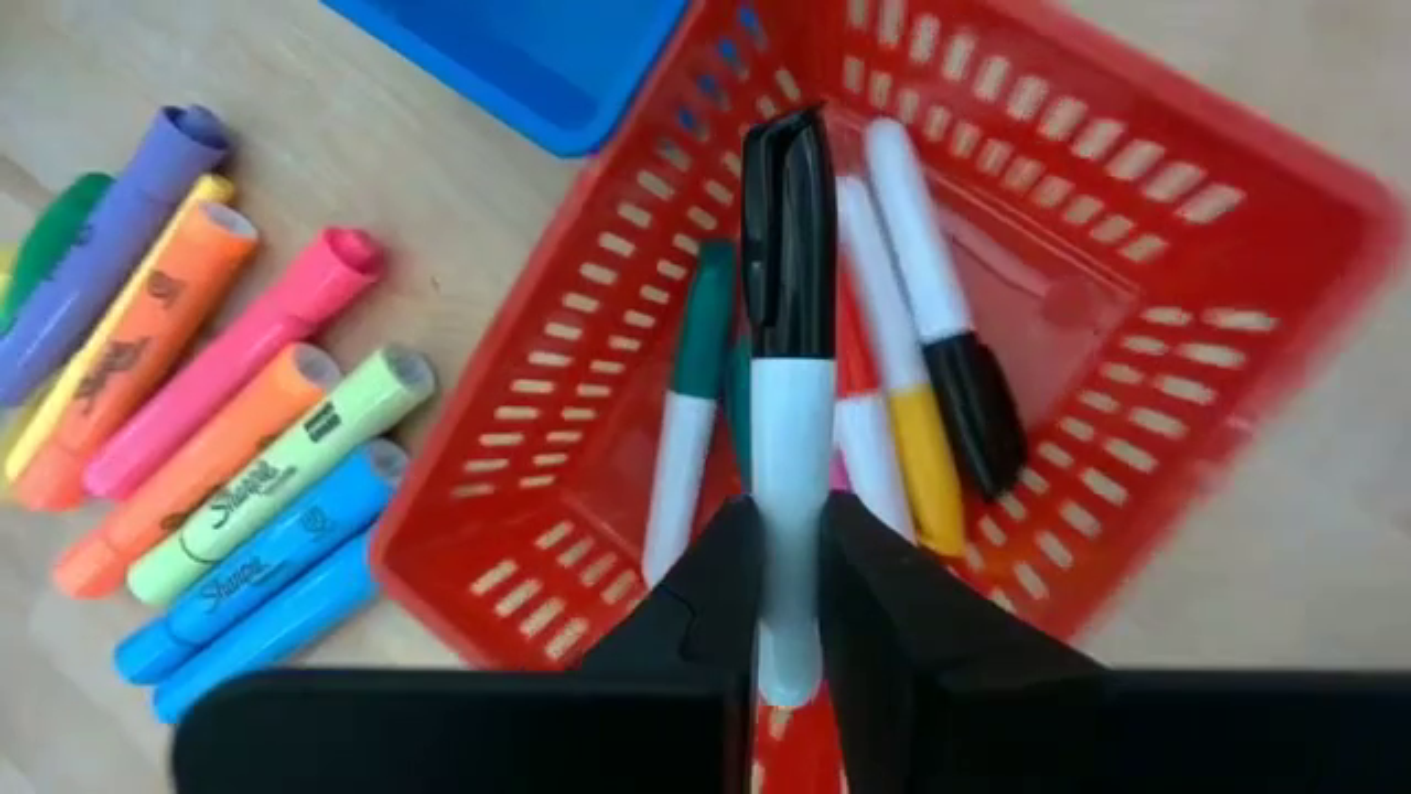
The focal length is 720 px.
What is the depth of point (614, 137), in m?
0.127
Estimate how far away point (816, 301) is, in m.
0.100
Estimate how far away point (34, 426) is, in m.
0.225
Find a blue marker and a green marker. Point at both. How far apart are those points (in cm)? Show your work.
Blue marker: at (331, 514), depth: about 19.6 cm
Green marker: at (389, 384), depth: about 18.9 cm
Gap across the image: about 4.1 cm
Depth gap = 19.6 - 18.9 = 0.7 cm
Total distance = sqrt(gap across the image^2 + depth gap^2) = sqrt(4.1^2 + 0.7^2) = 4.2 cm
